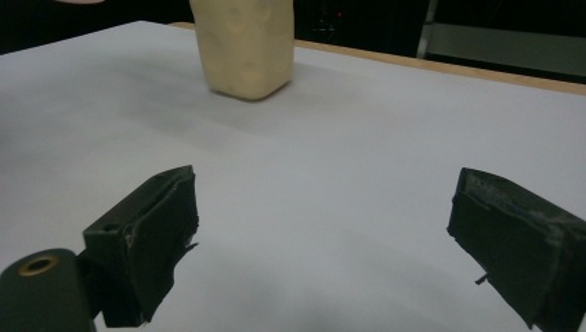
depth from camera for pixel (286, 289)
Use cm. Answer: Depth: 15.5 cm.
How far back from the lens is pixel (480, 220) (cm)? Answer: 8.0 cm.
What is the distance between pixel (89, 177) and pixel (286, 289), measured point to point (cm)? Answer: Just about 17.8 cm.
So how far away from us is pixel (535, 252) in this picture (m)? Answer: Maybe 0.064 m.
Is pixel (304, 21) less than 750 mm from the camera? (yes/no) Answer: No.
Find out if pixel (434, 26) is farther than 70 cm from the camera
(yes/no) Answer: Yes.
